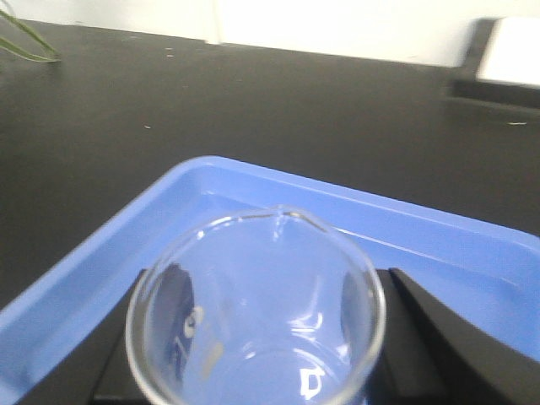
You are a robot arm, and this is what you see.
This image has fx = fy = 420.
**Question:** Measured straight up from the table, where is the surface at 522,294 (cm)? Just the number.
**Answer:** 1.8

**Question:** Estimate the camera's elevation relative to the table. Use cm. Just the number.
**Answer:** 26.2

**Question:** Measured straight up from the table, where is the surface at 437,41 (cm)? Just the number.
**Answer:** 5.6

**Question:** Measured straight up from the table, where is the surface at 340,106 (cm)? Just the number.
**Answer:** 0.0

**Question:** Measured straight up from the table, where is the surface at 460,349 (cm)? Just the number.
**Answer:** 19.3

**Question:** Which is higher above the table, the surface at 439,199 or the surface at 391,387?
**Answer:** surface at 391,387

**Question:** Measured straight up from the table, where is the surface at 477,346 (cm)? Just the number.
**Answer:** 19.2

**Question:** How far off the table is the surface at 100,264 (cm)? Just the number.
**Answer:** 2.4

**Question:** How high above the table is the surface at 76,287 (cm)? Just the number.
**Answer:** 2.3

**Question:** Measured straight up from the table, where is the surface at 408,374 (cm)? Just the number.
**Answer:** 18.7

